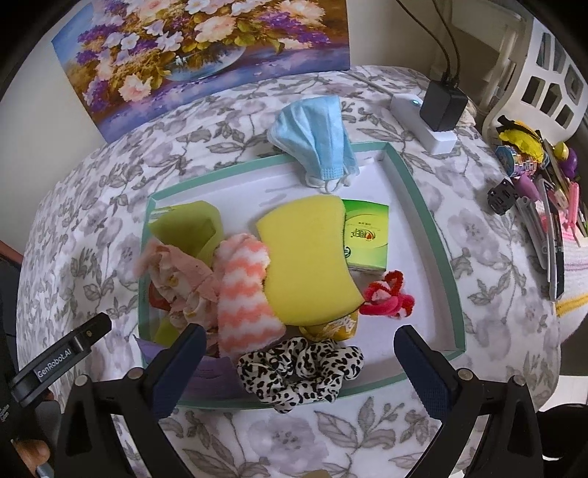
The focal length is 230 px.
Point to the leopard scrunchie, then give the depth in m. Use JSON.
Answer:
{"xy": [301, 371], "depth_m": 0.149}

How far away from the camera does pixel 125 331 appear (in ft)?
0.681

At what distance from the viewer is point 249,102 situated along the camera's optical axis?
0.310 metres

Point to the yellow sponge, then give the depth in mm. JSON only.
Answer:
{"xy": [305, 257], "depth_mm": 163}

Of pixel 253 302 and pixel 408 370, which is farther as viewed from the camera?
pixel 253 302

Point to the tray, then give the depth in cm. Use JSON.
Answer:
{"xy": [423, 213], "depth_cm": 19.6}

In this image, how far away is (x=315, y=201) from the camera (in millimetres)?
177

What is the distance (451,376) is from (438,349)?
0.455 ft

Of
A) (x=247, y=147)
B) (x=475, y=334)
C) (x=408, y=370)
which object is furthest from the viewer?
(x=247, y=147)

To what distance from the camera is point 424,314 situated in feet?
0.603

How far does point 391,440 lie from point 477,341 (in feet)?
0.428

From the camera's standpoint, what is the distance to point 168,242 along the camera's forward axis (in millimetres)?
196

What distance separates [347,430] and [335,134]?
0.263 m

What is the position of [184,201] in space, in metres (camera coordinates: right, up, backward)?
(-0.142, 0.072, -0.252)

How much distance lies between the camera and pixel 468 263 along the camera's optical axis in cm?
19.6

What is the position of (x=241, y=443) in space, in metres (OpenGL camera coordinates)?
(-0.055, -0.177, -0.159)

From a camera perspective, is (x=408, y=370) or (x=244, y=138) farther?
(x=244, y=138)

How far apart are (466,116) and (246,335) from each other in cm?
43.3

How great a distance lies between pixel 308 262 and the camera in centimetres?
16.2

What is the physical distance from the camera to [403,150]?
0.830ft
